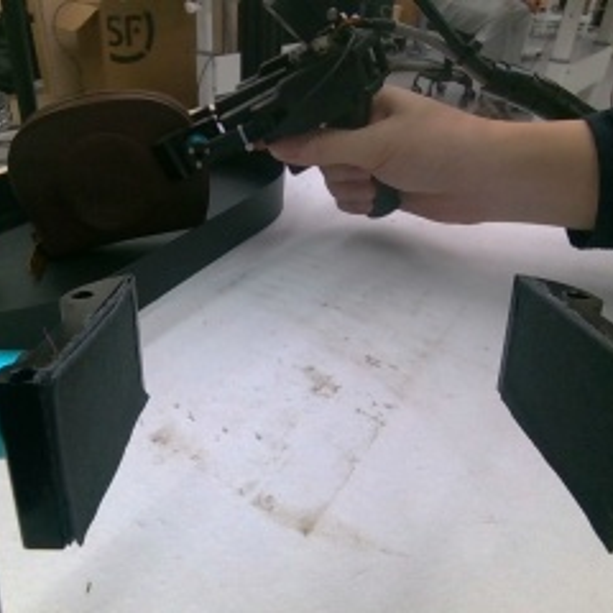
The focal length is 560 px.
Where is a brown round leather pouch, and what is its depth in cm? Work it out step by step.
Position in the image: (98, 195)
Opposite edges: (90, 96), (122, 238)
Apparent span = √((122 - 90)² + (238 - 96)²) = 146 px
True span ≈ 8.0 cm
Distance = focal length · true span / apparent span = 560 · 8.0 / 146 = 30.7 cm
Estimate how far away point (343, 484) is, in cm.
20.9
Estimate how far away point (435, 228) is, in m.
0.396
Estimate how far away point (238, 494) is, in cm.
20.4
